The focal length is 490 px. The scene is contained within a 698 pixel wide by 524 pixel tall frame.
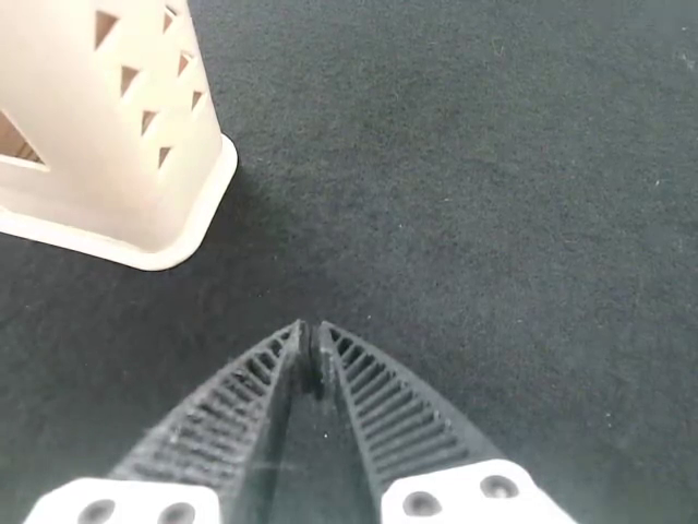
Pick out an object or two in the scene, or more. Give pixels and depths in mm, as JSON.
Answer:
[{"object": "basket", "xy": [98, 120], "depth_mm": 129}]

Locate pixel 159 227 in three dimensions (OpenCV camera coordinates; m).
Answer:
(-0.063, -0.009, 0.171)

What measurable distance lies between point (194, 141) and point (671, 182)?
0.631 ft

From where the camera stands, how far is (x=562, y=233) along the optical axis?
0.195 meters

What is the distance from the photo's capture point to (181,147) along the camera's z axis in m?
0.169

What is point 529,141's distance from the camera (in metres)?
0.215

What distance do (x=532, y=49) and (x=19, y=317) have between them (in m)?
0.248

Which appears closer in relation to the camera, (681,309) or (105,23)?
(105,23)

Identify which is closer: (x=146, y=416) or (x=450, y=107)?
(x=146, y=416)

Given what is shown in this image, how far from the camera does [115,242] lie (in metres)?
0.183

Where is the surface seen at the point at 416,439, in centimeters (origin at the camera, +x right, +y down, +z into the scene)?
(1.4, 3.4, 9.2)

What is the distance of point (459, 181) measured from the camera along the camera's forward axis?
205 millimetres

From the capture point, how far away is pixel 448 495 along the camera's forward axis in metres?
0.077

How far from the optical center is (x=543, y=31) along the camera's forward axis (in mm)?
248

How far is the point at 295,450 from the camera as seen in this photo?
5.84 inches

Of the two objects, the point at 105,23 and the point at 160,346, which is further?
the point at 160,346

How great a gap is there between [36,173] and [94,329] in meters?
0.056

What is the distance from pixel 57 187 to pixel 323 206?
9.2 centimetres
